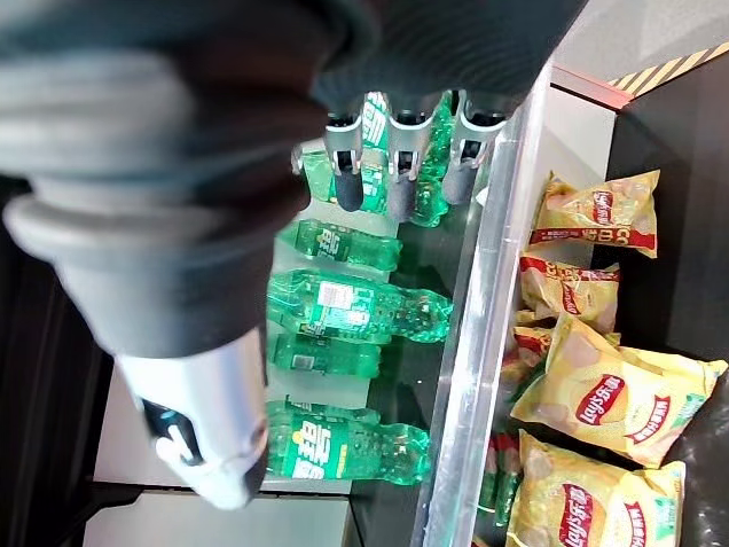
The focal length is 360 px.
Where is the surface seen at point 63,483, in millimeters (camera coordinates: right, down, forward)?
(-406, 283, 455)

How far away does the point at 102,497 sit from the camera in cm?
51.2

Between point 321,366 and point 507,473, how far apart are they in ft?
1.16

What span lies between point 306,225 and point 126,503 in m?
0.52

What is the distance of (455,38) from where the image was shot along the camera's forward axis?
8.0 cm

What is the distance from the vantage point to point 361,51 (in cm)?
6.7

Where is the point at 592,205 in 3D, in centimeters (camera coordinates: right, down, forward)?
(40.6, -12.0, 67.7)

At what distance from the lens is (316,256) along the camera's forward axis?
558mm

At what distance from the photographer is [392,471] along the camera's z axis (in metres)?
0.38

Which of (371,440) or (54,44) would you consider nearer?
(54,44)

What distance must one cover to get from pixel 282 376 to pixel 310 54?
583 millimetres

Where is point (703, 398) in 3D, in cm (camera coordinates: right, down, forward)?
(46.6, 17.3, 50.9)

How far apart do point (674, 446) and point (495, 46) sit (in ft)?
2.23

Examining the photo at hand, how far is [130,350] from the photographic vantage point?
0.06 meters

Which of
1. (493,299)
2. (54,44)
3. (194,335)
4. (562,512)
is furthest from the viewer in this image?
(562,512)

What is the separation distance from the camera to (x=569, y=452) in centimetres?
56.9

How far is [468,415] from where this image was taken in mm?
362

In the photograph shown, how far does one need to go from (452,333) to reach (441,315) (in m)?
0.02

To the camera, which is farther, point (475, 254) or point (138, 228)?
point (475, 254)

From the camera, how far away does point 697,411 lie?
20.36 inches

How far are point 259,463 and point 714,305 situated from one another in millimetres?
710

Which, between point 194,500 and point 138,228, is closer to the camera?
point 138,228

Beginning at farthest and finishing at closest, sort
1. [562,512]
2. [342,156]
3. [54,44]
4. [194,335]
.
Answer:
[562,512], [342,156], [194,335], [54,44]
